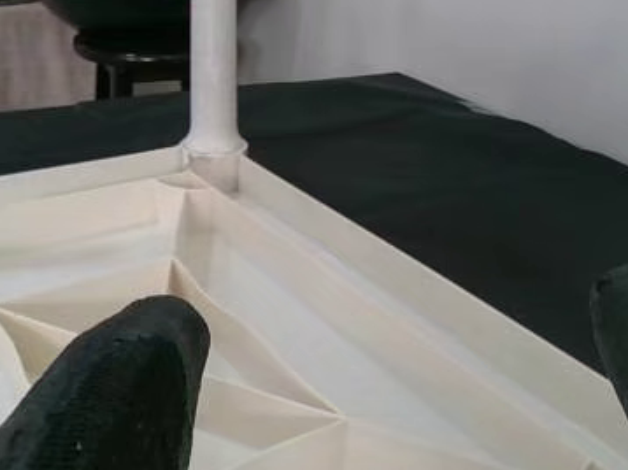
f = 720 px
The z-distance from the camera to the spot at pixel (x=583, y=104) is 79 centimetres.
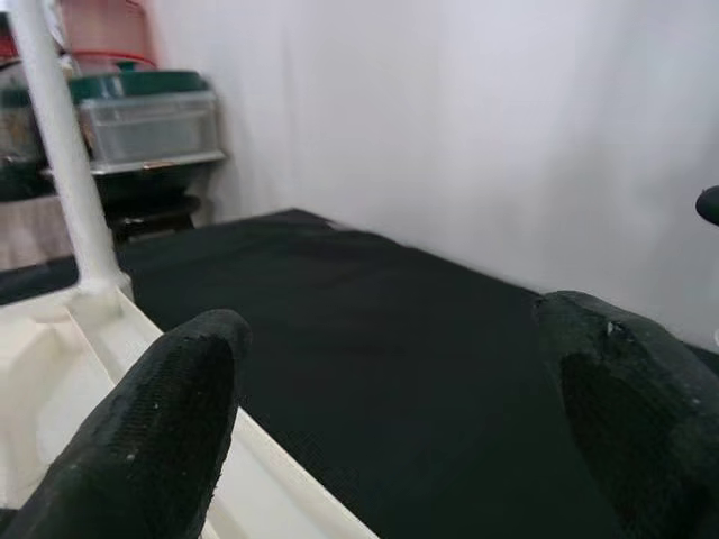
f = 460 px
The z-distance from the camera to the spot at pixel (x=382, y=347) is 44 centimetres.
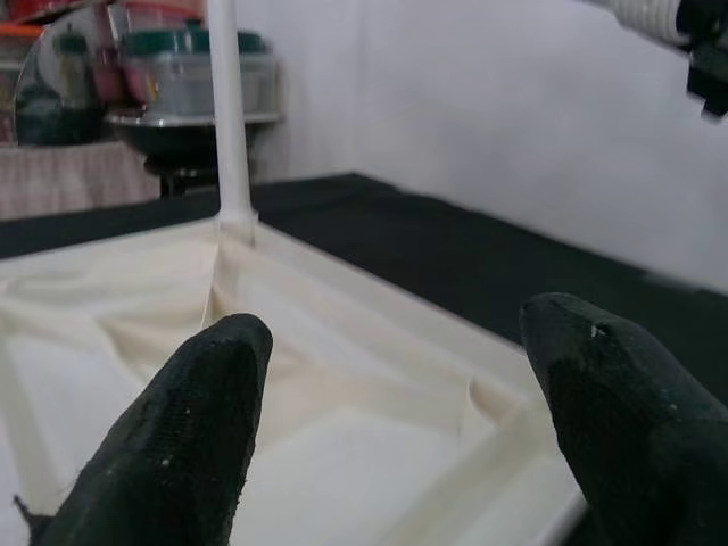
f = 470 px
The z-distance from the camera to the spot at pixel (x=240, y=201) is 61 centimetres.
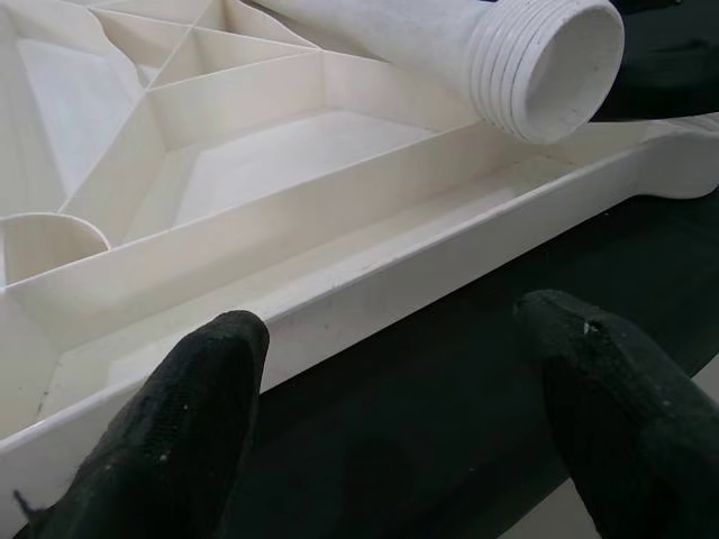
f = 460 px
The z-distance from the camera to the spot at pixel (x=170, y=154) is 25 centimetres.
